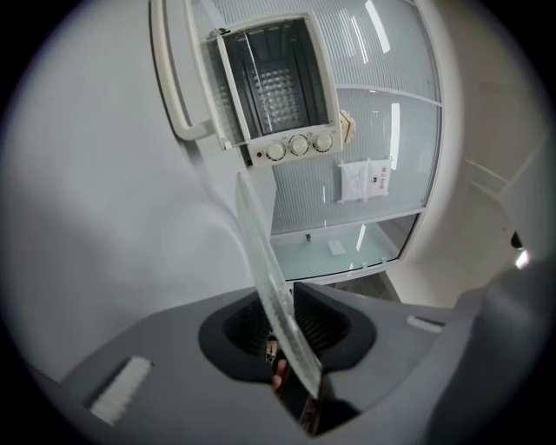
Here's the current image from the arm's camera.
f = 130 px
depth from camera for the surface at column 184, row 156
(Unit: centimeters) 12.9 cm from the camera.
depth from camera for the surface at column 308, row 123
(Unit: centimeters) 42.0 cm from the camera.
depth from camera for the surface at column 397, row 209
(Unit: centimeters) 104.9 cm from the camera.
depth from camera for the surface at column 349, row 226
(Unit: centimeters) 117.4 cm from the camera.
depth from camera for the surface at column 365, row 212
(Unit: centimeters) 107.9 cm from the camera.
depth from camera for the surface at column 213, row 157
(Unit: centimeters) 19.1 cm from the camera.
